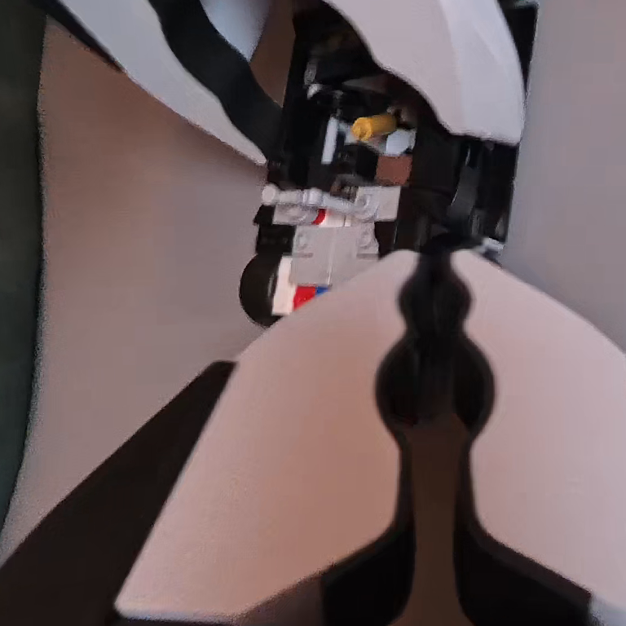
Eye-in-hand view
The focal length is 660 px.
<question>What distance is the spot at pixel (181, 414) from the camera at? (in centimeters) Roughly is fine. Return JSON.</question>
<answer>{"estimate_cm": 9}</answer>
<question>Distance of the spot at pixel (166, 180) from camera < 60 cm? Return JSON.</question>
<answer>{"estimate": true}</answer>
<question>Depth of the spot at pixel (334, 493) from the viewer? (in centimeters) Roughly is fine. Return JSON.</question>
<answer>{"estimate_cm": 8}</answer>
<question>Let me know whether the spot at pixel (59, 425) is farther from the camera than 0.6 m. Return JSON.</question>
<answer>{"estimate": false}</answer>
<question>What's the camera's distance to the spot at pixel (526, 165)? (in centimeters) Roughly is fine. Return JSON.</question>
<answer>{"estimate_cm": 16}</answer>
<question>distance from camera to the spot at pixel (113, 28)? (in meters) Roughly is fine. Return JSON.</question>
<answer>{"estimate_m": 0.17}</answer>
